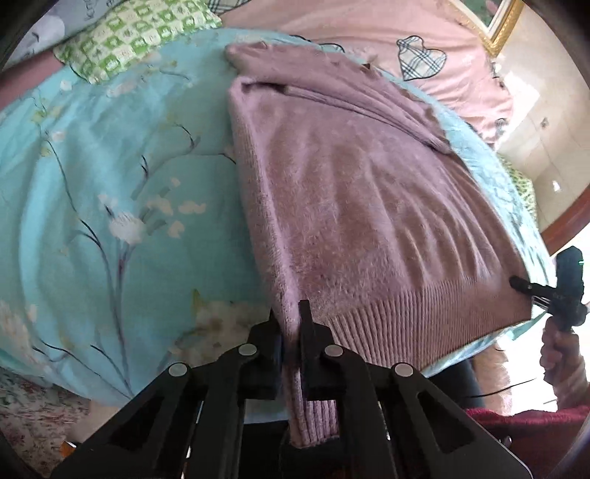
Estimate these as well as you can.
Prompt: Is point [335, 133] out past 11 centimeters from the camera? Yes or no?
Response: Yes.

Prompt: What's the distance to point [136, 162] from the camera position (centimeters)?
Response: Roughly 15.6 centimeters from the viewpoint.

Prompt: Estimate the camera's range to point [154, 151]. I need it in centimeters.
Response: Around 16.8 centimeters.

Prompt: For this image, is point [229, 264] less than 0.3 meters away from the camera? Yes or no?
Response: Yes.

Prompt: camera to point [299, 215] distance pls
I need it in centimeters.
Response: 15.8 centimeters, roughly.

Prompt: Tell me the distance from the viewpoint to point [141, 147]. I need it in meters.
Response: 0.167 meters or so.

